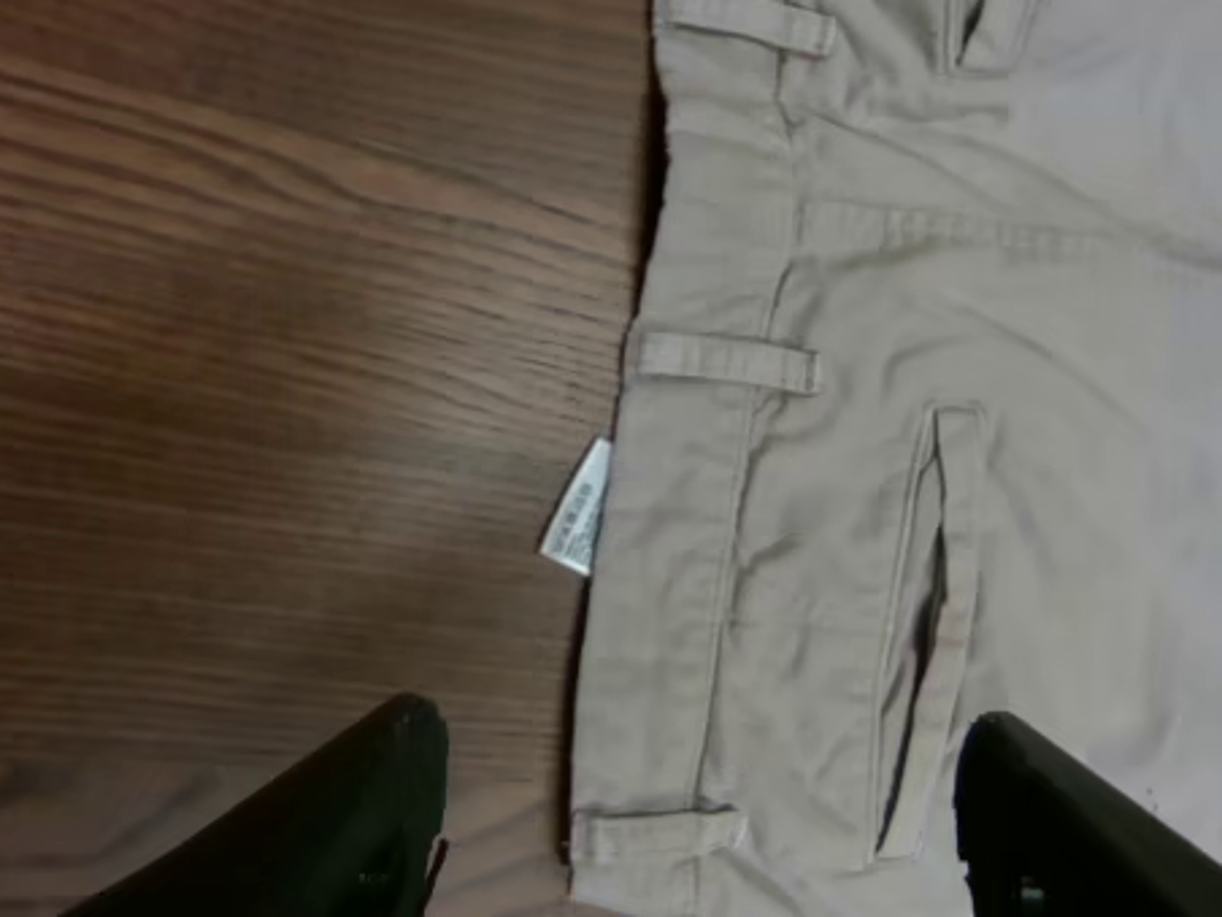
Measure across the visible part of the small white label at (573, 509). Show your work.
True size ≈ 3.3 cm
Edge pixels: (563, 566), (584, 451)
Size in pixels = √((584 − 563)² + (566 − 451)²) = 117 px
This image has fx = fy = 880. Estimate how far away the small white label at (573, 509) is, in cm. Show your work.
Depth = focal length × true size ÷ size in pixels = 880 × 3.3 ÷ 117 = 24.8 cm
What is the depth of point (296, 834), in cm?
6.4
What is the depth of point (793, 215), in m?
0.271
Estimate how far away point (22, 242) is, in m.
0.203
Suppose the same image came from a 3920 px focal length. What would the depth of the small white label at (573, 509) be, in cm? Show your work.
Depth = focal length × true size ÷ size in pixels = 3920 × 3.3 ÷ 117 = 110.6 cm
